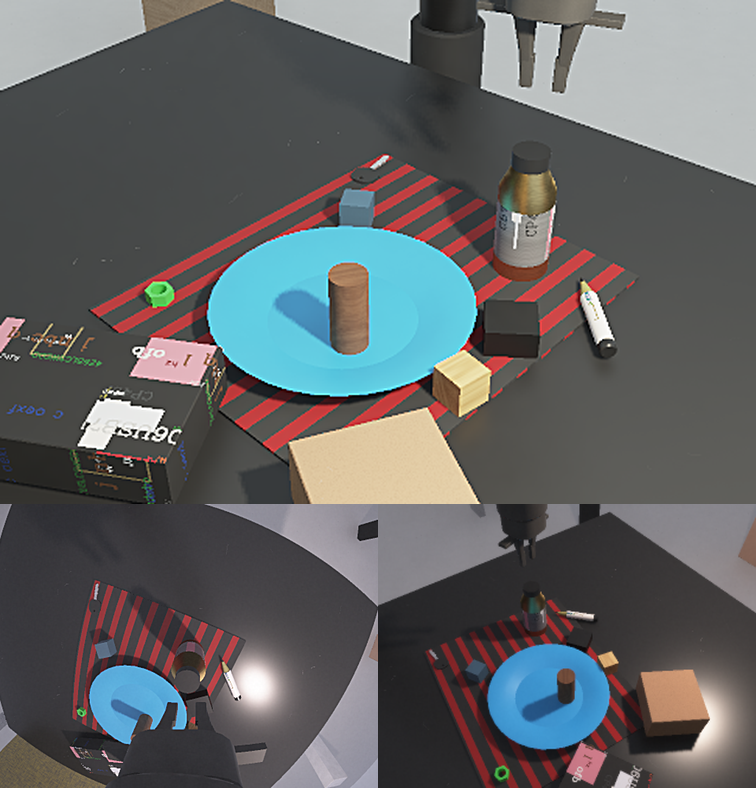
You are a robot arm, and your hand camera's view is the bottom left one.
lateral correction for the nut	26.5 cm to the left.
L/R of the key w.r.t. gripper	Left.
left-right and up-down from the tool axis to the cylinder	9.3 cm to the left; 13.6 cm down.
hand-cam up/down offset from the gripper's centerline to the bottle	1.1 cm up.
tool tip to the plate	22.4 cm.
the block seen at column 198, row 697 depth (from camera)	31.3 cm.
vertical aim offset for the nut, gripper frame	15.5 cm down.
